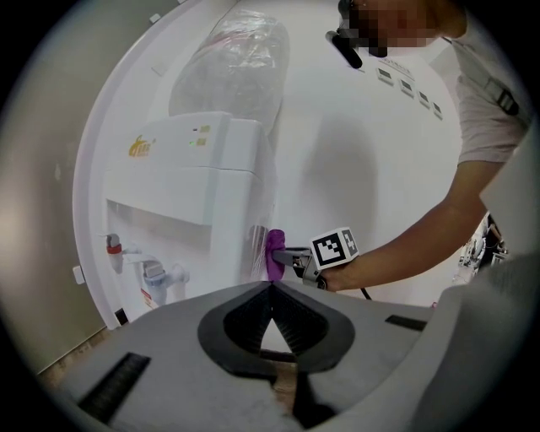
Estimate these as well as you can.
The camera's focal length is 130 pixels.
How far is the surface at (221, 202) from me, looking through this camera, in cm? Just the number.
10.1

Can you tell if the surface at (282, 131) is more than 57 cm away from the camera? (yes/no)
No.

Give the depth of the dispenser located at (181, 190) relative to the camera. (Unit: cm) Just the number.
9.9

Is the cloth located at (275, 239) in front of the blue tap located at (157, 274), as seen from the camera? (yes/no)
No.

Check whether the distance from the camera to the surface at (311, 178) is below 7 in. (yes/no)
No.

